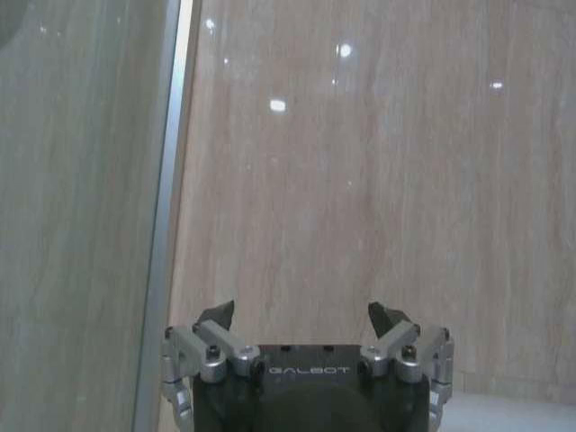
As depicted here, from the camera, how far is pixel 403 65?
598 millimetres

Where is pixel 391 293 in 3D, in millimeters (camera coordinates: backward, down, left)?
(-561, 102, -195)

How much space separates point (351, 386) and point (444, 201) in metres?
0.55

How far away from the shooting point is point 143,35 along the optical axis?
52.3 centimetres

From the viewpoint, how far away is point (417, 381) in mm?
127

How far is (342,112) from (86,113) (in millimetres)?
467

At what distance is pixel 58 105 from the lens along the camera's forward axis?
0.52 meters

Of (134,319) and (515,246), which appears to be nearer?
(134,319)

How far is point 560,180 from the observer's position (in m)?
0.61

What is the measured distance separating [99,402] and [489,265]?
2.392 ft

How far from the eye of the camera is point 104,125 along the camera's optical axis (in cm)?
51.0

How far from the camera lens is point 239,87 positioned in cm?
57.4

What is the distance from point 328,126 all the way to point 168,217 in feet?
1.07

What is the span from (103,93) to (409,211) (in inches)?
23.26

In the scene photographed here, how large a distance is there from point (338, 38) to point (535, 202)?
0.48m

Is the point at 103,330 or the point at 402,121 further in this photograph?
the point at 402,121

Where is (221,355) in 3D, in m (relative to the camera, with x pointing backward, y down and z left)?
(-0.135, 0.045, 0.031)

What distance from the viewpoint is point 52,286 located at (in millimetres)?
495

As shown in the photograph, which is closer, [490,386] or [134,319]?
[134,319]

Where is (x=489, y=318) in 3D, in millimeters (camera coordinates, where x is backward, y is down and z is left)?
(-571, 140, -393)

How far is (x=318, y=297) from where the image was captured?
0.55 metres
